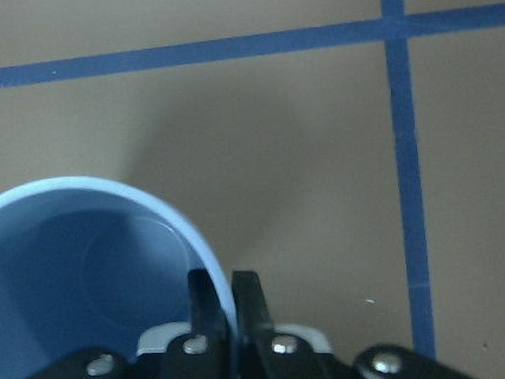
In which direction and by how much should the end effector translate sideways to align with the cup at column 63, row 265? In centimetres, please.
6.2 cm left.
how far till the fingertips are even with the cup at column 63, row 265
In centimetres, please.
6.1 cm.
